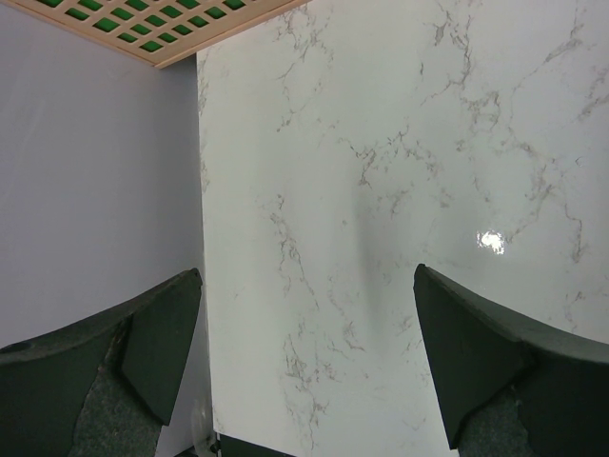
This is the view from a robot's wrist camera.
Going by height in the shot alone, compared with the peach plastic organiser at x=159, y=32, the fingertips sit lower.
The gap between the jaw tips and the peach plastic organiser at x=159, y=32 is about 0.285 m.
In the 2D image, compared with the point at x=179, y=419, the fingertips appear higher.
